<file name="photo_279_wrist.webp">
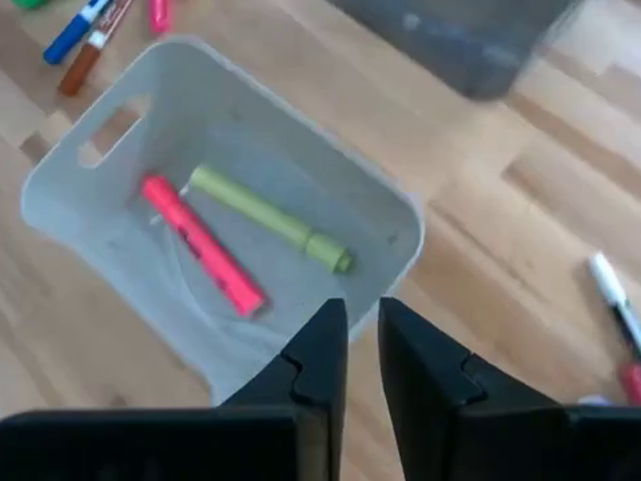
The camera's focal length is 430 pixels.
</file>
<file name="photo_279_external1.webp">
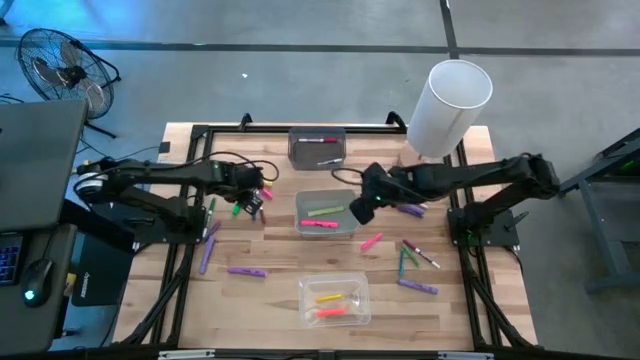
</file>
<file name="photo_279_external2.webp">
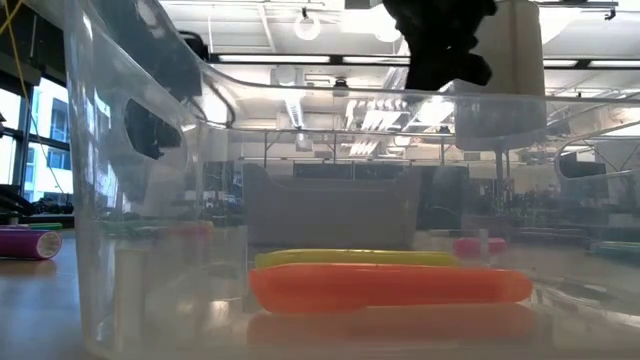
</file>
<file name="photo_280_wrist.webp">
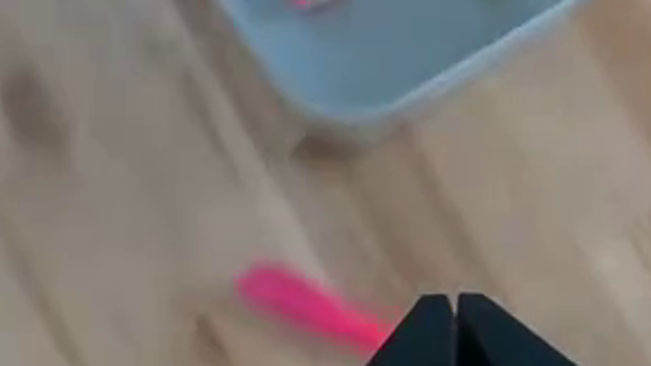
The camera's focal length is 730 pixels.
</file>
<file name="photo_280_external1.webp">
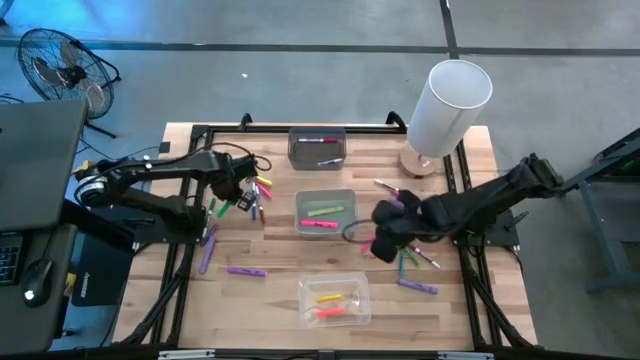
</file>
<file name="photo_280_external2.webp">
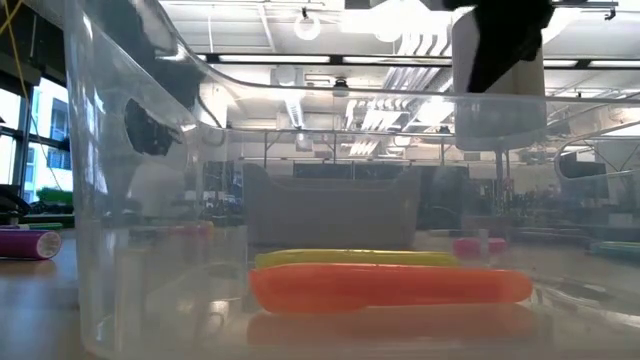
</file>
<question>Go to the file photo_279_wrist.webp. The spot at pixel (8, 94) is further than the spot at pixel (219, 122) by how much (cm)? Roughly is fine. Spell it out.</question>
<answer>five centimetres</answer>
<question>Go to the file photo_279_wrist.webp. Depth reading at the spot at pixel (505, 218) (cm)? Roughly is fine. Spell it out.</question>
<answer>twenty-eight centimetres</answer>
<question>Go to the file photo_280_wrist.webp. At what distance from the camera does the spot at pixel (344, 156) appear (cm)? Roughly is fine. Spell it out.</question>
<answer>twenty-seven centimetres</answer>
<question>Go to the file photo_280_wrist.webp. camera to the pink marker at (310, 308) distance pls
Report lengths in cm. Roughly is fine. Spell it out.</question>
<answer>twenty-six centimetres</answer>
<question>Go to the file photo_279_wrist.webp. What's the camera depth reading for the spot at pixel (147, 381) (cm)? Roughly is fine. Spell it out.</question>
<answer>twenty-nine centimetres</answer>
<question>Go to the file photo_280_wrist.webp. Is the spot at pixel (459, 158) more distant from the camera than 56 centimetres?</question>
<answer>no</answer>
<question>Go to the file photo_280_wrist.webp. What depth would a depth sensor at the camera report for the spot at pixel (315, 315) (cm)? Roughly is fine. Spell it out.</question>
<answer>twenty-six centimetres</answer>
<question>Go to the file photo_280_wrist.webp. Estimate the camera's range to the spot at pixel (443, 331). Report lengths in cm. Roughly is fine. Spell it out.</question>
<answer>nine centimetres</answer>
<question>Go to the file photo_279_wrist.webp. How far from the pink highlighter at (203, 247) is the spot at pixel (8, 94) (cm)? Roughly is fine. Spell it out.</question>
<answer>twenty-four centimetres</answer>
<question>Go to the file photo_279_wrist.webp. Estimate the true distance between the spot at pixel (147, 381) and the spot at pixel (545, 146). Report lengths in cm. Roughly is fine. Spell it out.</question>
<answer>thirty-one centimetres</answer>
